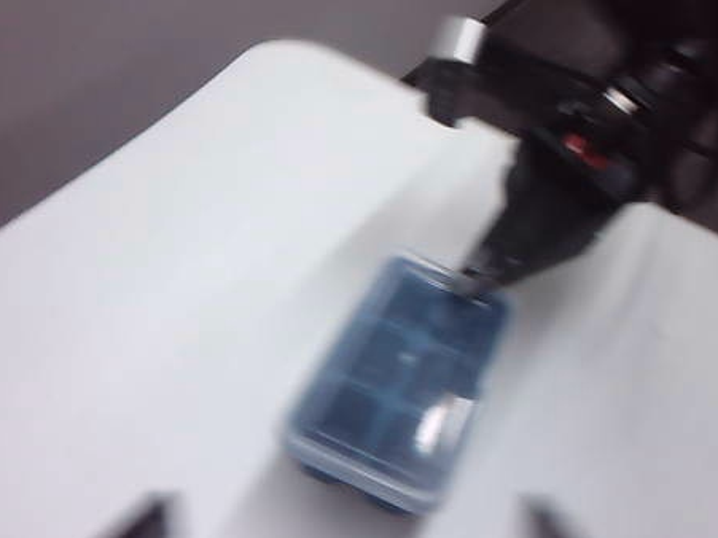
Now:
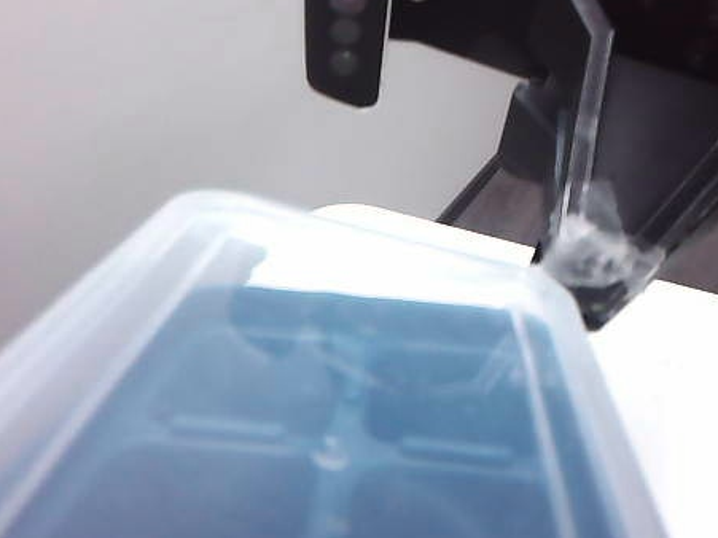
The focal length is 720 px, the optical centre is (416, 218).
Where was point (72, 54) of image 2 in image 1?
out of view
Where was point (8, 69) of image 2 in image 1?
out of view
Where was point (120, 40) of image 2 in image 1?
out of view
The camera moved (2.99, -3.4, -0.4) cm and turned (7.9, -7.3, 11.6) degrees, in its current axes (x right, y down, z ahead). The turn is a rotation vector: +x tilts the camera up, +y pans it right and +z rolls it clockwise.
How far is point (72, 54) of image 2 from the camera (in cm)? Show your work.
In image 1: out of view, so can't triangulate
Depth by eye ≈ 72.7 cm
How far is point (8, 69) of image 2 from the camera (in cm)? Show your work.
In image 1: out of view, so can't triangulate
Depth by eye ≈ 66.9 cm
